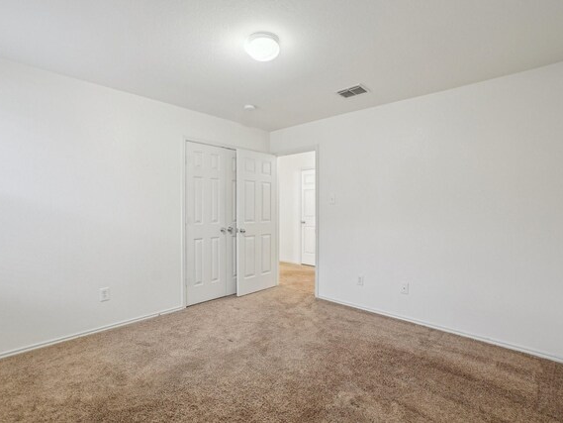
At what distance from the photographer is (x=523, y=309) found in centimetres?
256

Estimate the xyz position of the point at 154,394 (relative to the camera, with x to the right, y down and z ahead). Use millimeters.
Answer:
(-826, 1191, 1854)

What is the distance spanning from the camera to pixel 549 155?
8.07ft

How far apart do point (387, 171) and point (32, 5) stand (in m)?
3.28

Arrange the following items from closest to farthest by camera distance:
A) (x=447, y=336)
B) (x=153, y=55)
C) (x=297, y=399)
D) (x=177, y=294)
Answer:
1. (x=297, y=399)
2. (x=153, y=55)
3. (x=447, y=336)
4. (x=177, y=294)

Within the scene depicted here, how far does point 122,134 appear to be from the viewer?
295 cm

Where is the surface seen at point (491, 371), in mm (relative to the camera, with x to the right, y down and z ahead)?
(1561, 1197, 2222)

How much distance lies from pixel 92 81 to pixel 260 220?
2577 mm

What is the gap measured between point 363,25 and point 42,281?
10.7 ft

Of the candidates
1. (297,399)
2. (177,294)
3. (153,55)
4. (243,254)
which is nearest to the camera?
(297,399)

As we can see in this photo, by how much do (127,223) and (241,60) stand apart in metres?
1.98

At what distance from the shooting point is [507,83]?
2.63 metres

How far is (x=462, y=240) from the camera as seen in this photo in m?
2.86

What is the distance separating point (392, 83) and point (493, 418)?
8.71ft

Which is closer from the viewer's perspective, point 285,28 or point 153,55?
point 285,28

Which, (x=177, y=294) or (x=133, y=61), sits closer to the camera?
(x=133, y=61)

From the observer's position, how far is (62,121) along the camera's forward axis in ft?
8.39

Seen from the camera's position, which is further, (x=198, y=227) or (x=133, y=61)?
(x=198, y=227)

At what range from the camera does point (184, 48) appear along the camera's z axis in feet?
7.03

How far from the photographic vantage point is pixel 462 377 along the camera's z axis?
213 cm

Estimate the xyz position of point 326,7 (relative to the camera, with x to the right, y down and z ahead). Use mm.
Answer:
(262, -1215, 1738)

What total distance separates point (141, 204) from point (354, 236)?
2517 millimetres

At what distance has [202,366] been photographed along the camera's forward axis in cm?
221
